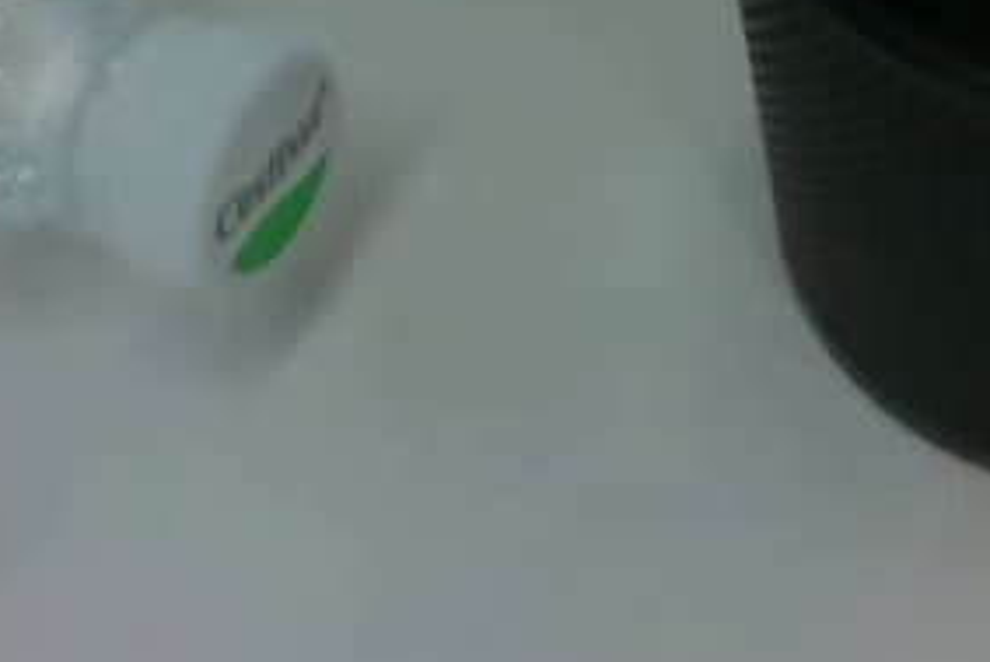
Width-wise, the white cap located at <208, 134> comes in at 29 mm.
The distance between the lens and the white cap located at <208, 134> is 239 mm.
